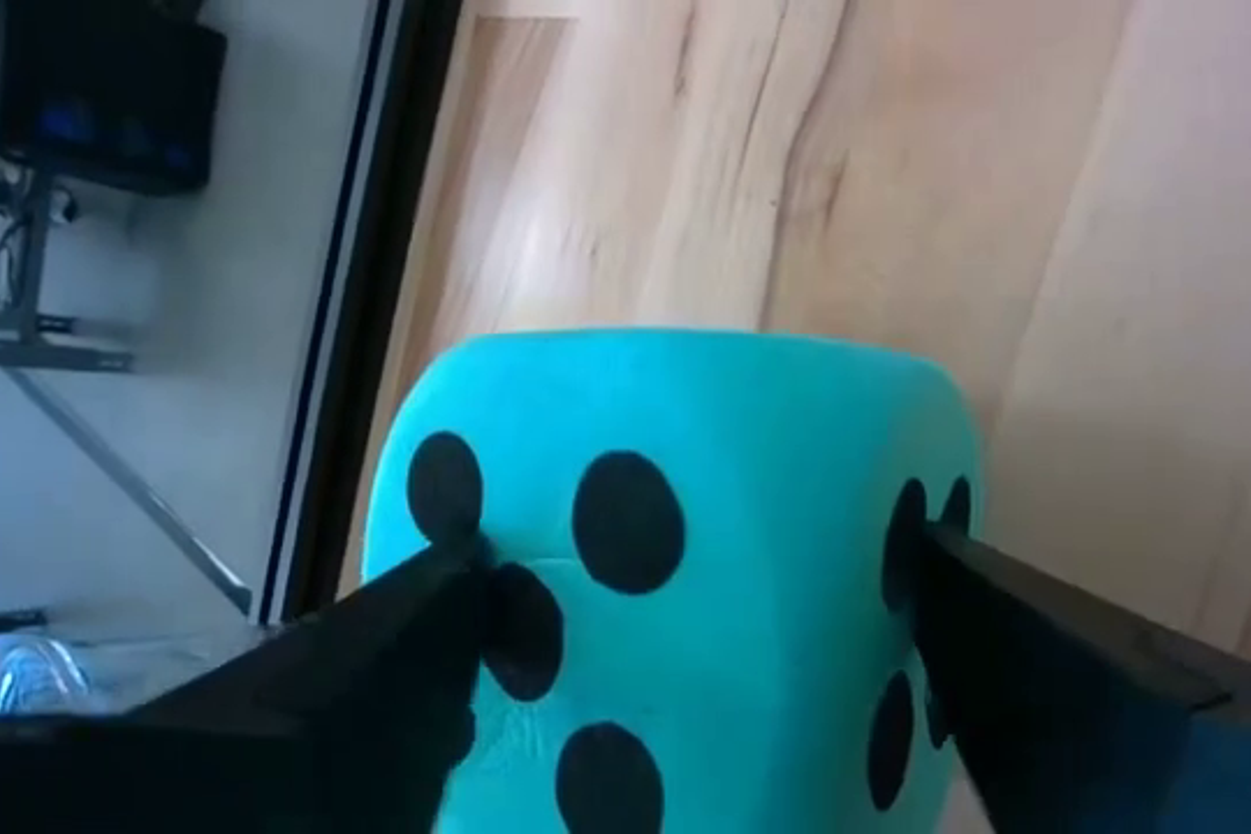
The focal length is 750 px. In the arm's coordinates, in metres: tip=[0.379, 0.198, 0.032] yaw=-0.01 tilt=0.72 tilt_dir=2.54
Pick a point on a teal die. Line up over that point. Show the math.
Teal die: pixel (675, 464)
Where the gripper would land: (703, 554)
Error right in the image ≈ 0.013 m (measured parallel to the ground, though from here the point appears left of the landing spot)
Error up in the image ≈ 0.014 m
Image right, in the arm's axes = (cos(yaw), sin(yaw)) = (cos(-0.01), sin(-0.01)) = (1.000, -0.010)
Image up, in the arm's axes = (-sin(yaw), cos(yaw)) = (0.010, 1.000)
Move = error right · image right + error up · image up = 0.013 · (1.000, -0.010) + 0.014 · (0.010, 1.000) = (0.013, 0.014) m
New position = tip + move = (0.379, 0.198) + (0.013, 0.014) = (0.392, 0.212) m
Distance to move = √(0.013² + 0.014²) = 0.019 m
Lined up before moving (within 0.02 m)? 0.019 < 0.02, so yes
